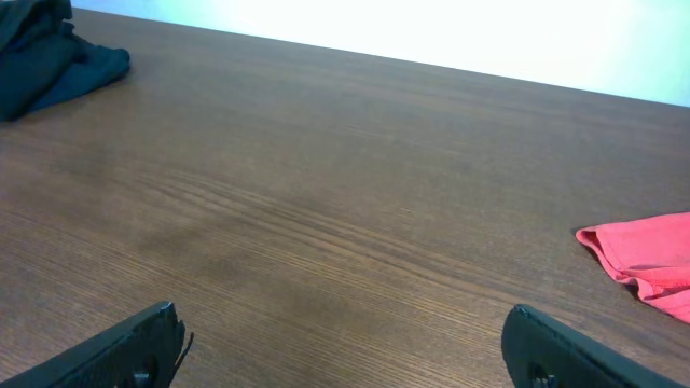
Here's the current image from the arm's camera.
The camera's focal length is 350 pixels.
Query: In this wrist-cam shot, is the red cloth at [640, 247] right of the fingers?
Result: Yes
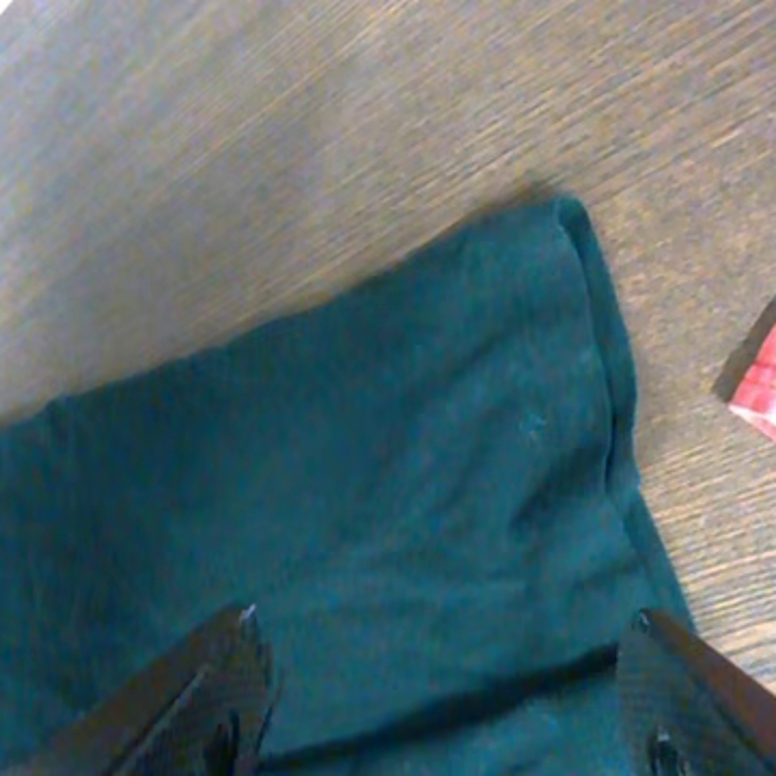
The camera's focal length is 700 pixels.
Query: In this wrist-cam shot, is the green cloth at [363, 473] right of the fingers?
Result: No
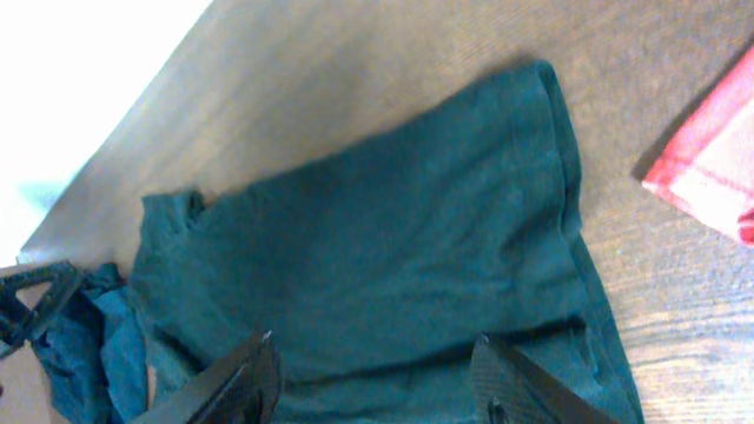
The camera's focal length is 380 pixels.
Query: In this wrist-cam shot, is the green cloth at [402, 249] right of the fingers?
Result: Yes
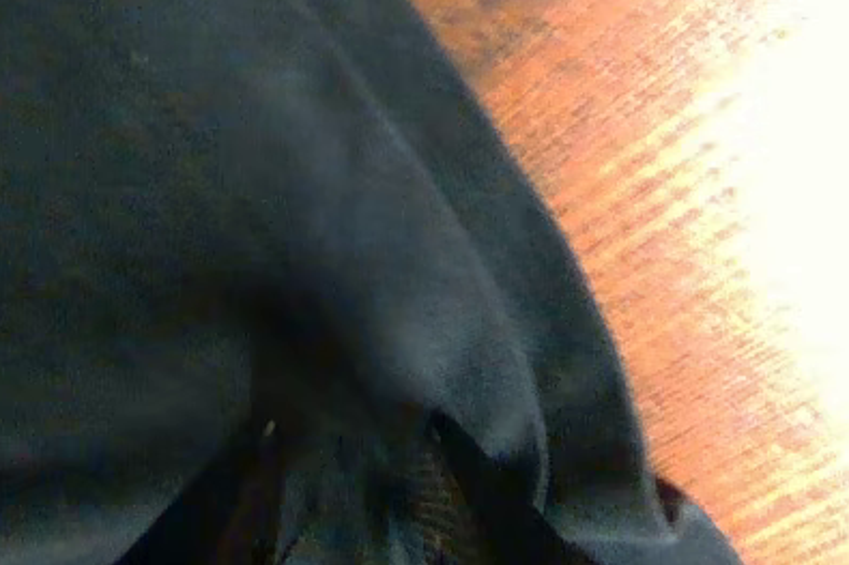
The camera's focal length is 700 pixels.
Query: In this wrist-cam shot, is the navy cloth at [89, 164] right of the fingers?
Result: No
